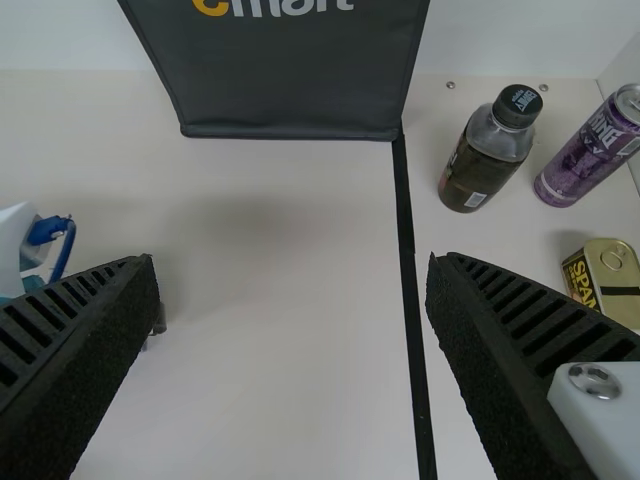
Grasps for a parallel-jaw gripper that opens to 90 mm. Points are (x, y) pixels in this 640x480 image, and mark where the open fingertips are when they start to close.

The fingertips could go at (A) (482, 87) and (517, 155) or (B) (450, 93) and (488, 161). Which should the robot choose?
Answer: A

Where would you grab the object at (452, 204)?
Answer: [[466, 101], [554, 134]]

